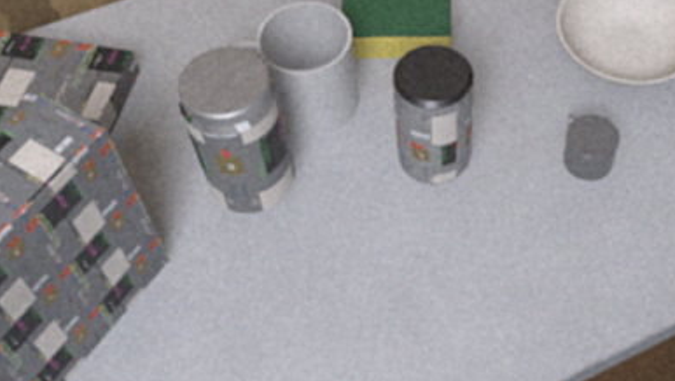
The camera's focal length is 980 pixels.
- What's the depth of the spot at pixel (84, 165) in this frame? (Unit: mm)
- 691 mm
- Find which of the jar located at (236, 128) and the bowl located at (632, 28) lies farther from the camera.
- the bowl
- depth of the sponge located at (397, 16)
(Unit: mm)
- 926 mm
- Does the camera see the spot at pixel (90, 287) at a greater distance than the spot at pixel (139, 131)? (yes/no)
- no
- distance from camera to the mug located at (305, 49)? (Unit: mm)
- 925 mm
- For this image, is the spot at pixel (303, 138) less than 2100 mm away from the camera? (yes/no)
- yes
